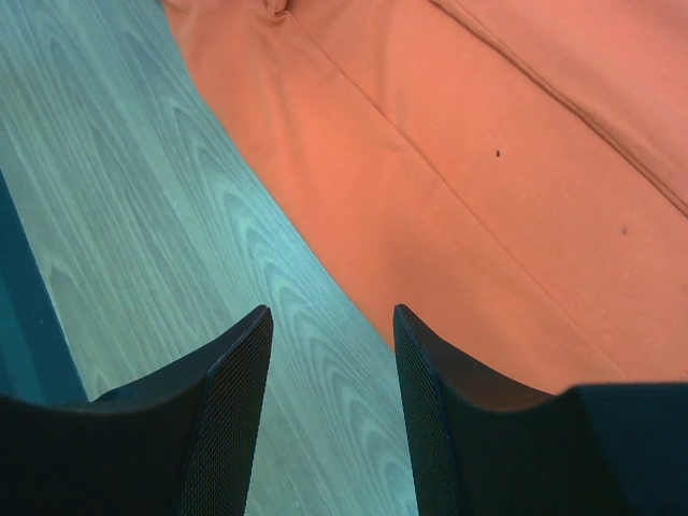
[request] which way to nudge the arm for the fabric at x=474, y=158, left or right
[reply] Right
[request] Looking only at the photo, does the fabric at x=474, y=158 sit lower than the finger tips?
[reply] No
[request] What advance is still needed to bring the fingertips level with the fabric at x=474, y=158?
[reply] About 131 millimeters
